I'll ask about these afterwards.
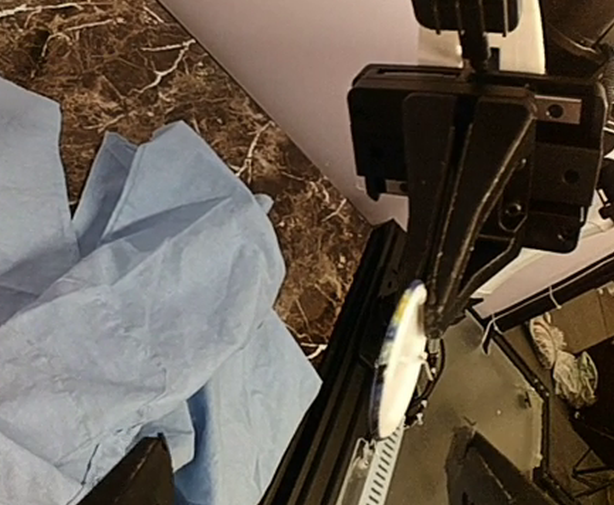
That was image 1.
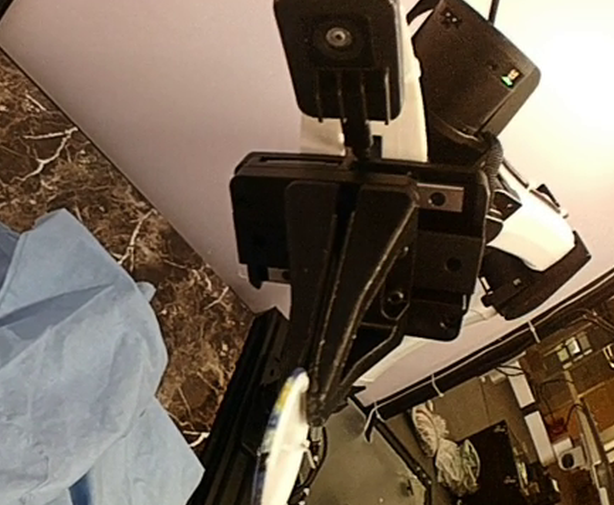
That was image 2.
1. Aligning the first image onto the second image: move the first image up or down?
Down
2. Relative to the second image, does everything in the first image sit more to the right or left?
Right
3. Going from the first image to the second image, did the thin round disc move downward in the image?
Yes
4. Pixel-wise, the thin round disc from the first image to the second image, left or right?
Left
